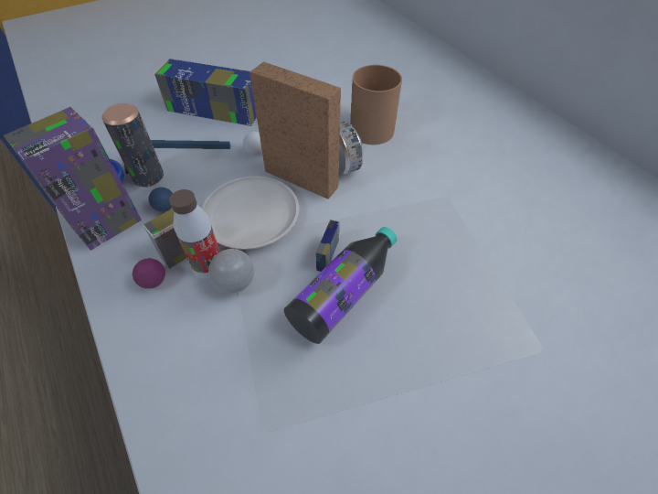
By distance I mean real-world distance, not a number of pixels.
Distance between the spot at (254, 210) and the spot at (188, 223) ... 175 millimeters
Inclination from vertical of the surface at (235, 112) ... 0°
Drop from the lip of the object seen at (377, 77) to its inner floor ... 106 millimeters
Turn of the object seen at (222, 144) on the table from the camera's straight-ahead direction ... 89°
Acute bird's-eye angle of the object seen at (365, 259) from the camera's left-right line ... 51°
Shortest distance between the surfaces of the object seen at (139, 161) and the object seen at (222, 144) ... 54 millimeters
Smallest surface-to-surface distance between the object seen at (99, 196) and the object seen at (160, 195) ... 22 millimeters
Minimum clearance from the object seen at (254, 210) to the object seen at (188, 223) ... 11 millimeters
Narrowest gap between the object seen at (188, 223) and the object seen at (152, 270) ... 34 millimeters
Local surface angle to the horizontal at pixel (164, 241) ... 90°
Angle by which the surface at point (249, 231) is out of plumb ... 90°
